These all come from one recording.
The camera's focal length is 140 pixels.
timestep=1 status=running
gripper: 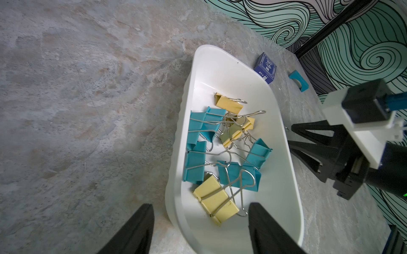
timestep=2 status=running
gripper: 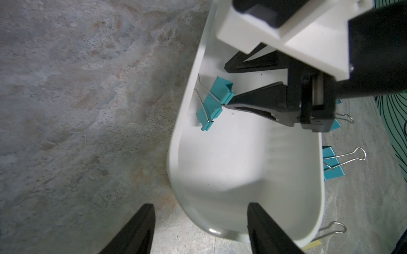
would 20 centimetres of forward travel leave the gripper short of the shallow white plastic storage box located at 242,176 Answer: no
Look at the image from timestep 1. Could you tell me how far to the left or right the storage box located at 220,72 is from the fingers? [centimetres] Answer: right: 3.6
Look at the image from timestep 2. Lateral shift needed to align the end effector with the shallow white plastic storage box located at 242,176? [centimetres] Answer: right: 5.2
